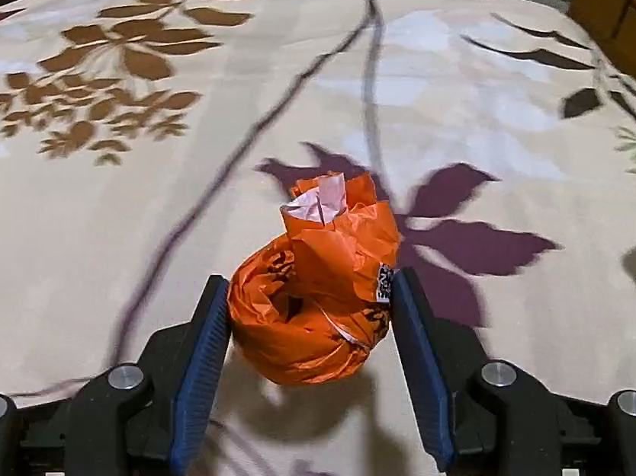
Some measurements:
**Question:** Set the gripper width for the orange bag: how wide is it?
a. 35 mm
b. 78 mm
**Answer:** a

